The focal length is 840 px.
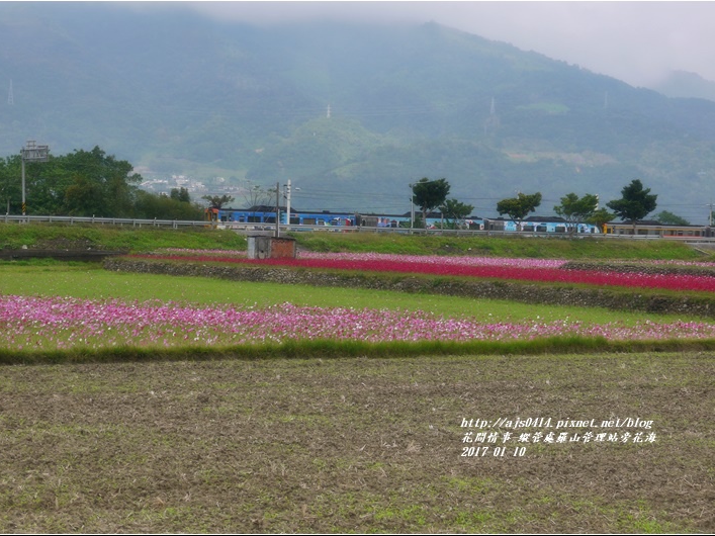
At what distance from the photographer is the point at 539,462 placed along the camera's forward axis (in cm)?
818

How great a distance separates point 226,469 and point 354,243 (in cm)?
5131

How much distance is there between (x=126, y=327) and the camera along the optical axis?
1610cm

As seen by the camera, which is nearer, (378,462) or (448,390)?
(378,462)

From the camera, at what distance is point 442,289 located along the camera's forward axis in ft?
91.7

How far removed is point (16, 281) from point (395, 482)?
934 inches

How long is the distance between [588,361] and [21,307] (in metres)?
11.5

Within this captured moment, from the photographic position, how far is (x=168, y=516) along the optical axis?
6485 mm

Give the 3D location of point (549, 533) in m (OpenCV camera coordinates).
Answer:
(1.45, 2.01, 6.38)

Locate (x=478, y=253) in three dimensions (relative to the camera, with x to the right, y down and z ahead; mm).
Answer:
(8423, -1017, 58398)

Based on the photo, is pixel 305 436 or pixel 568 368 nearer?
pixel 305 436

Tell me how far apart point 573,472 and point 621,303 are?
17.1 metres

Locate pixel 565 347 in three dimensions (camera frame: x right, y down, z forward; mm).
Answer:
(4025, 1535, 16287)

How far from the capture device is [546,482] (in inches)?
297

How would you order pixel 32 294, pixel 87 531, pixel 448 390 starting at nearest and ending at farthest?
pixel 87 531
pixel 448 390
pixel 32 294

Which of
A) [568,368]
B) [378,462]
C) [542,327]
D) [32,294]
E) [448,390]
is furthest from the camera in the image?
[32,294]

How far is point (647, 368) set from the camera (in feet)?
46.1

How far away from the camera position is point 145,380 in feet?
39.1

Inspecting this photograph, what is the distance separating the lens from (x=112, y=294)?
23570 millimetres

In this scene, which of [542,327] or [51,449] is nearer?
[51,449]

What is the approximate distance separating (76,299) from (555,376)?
484 inches

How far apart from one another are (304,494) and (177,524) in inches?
46.0

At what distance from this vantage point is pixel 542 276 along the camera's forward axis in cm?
2926
